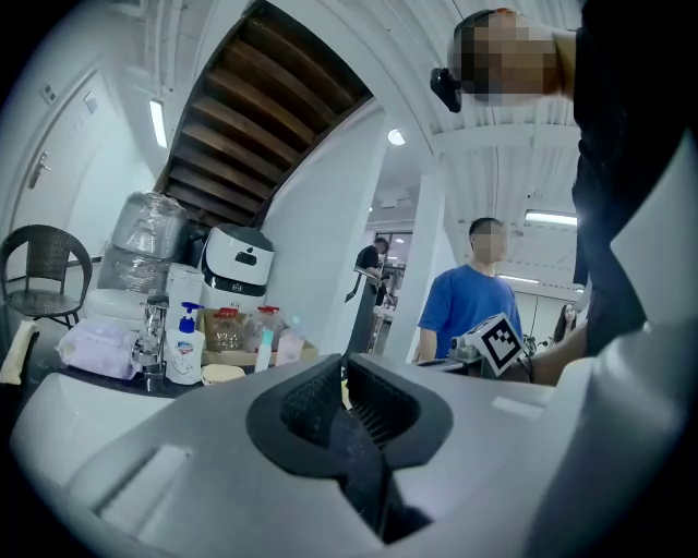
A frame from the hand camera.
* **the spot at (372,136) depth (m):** 1.067
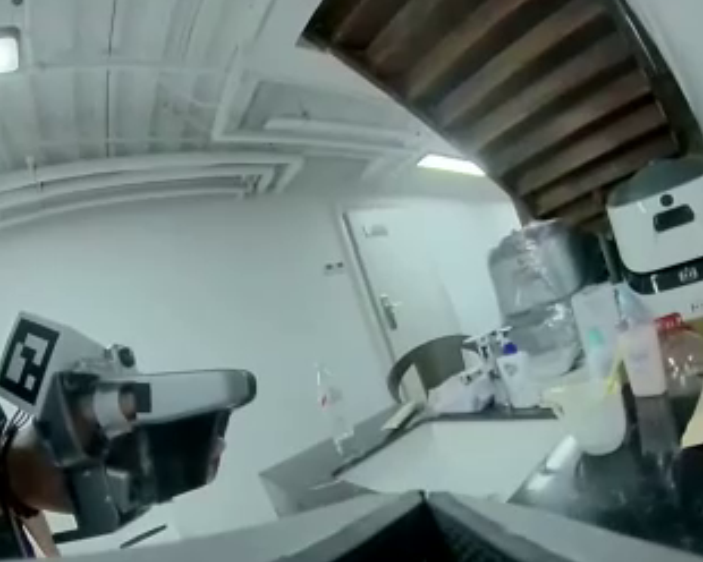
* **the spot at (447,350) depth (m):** 1.802
